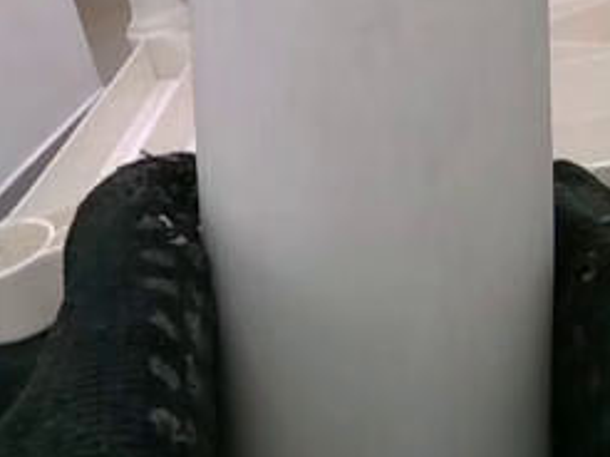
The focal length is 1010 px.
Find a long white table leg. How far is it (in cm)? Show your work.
Position in the image: (363, 65)
Endpoints: (198, 172), (550, 160)
Apparent span = sqrt((550 - 198)^2 + (172 - 160)^2) = 352 px
Physical span: about 2.7 cm
Distance = focal length * physical span / apparent span = 1010 * 2.7 / 352 = 7.7 cm
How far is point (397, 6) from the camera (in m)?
0.071
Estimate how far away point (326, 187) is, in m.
0.073
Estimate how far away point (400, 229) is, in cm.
7.2
